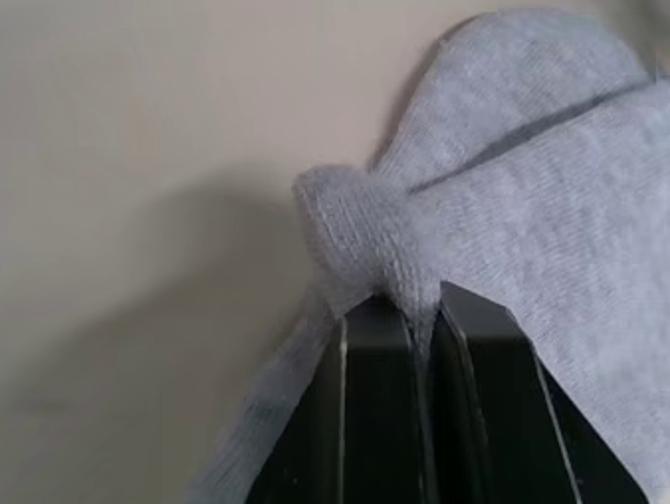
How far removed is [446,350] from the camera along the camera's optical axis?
0.257ft

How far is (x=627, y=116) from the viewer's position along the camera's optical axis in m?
0.157

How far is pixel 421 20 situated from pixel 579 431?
0.114 metres

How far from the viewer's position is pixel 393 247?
0.091m

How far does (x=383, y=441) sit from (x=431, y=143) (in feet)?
0.287

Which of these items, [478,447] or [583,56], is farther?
[583,56]

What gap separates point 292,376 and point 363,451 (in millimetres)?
49

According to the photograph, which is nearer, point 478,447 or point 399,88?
point 478,447

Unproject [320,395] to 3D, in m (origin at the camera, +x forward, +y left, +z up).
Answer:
(0.072, 0.001, -0.013)

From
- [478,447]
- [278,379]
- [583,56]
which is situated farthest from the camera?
[583,56]

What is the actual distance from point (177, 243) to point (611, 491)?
0.079m

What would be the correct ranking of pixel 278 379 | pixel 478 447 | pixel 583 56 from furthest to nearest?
1. pixel 583 56
2. pixel 278 379
3. pixel 478 447

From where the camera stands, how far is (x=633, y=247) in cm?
14.7

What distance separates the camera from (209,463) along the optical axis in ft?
0.344

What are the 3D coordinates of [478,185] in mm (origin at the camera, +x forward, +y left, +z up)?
(131, -25, 11)

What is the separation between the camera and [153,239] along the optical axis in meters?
0.122

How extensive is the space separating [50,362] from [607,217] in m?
0.100

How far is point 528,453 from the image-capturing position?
65 millimetres

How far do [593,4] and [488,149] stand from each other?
0.076 metres

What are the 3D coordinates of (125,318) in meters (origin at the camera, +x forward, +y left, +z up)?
(0.115, 0.031, -0.010)

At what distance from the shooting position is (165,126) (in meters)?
0.129

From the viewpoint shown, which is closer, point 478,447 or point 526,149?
point 478,447

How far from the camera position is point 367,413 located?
0.068 metres
